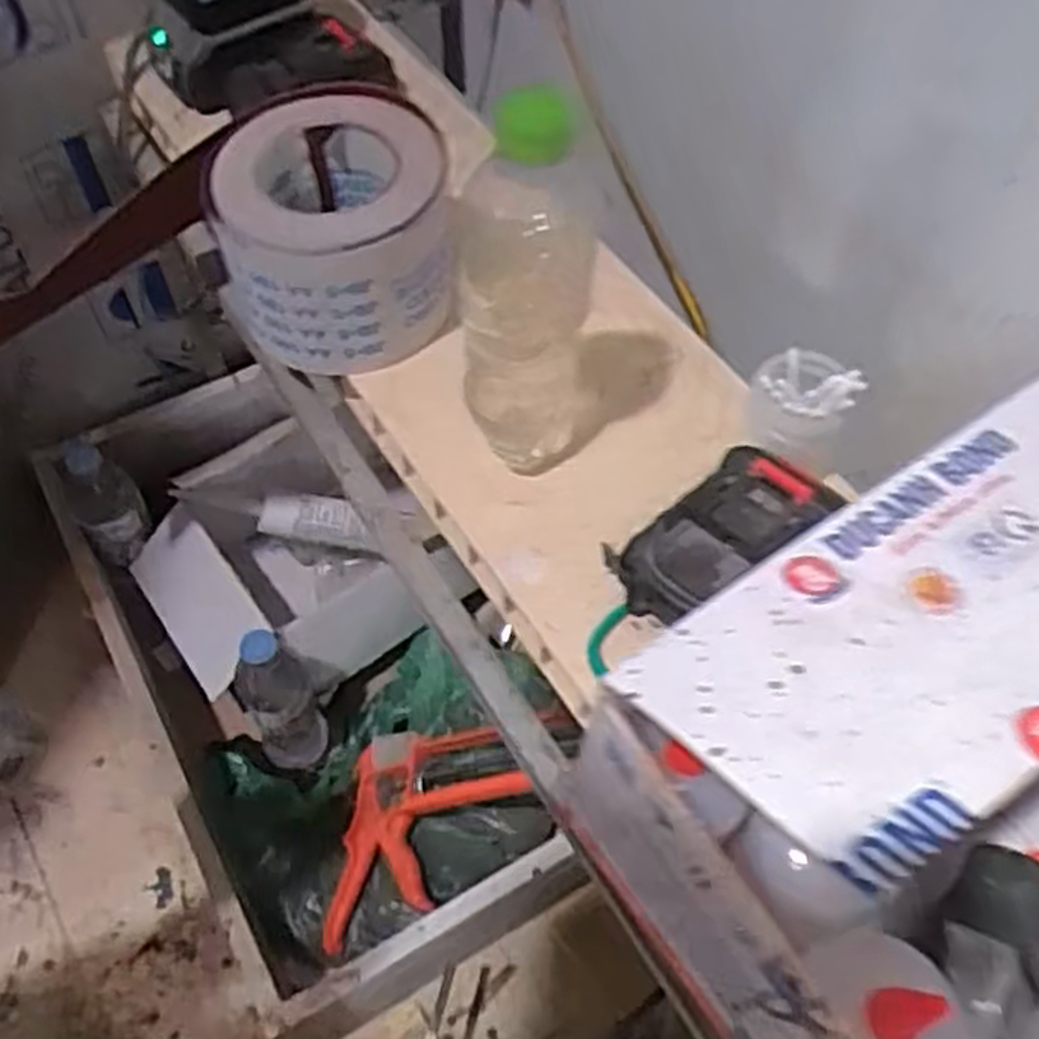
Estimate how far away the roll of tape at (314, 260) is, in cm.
61.5
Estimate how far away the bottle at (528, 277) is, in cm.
51.0
